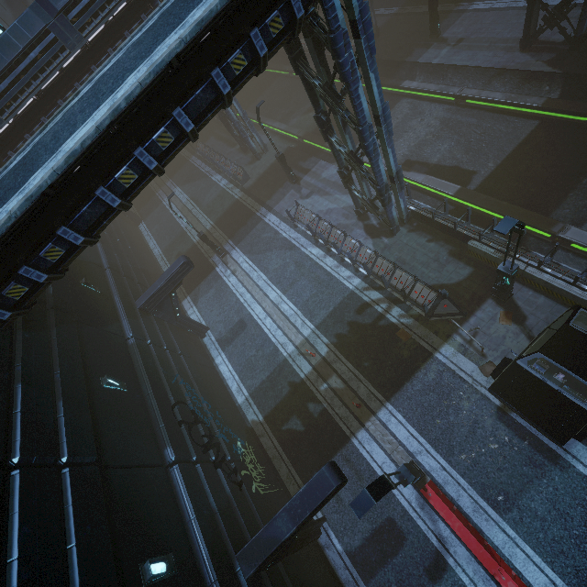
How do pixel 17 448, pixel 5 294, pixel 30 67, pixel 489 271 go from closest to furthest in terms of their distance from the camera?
pixel 17 448
pixel 5 294
pixel 489 271
pixel 30 67

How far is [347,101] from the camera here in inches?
988

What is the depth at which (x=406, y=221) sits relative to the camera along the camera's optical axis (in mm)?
15695

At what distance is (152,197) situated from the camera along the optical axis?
103ft

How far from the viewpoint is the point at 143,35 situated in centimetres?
816

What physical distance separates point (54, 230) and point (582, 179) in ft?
69.4

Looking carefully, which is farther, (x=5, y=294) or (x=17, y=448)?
(x=5, y=294)

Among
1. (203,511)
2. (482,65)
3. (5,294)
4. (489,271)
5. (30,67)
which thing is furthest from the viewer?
(482,65)

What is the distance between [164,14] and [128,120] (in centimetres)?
416

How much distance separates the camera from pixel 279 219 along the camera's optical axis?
2070 centimetres

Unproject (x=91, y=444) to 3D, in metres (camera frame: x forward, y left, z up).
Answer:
(7.31, 5.04, -3.76)

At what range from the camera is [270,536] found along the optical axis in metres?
7.78

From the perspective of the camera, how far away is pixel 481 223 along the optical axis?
49.1 ft

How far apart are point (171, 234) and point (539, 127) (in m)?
26.8

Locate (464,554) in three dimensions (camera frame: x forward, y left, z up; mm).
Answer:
(9500, -5537, -8446)

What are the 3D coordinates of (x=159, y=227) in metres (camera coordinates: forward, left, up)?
(27.97, 12.80, 6.25)

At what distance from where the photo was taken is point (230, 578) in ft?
24.2

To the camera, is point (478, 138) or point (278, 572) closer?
point (278, 572)

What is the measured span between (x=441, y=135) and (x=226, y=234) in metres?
16.2

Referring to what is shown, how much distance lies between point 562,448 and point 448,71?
22853mm

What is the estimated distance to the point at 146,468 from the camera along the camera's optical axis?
8.27m

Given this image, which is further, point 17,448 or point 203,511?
point 203,511

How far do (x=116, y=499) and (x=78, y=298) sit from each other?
8.49 meters
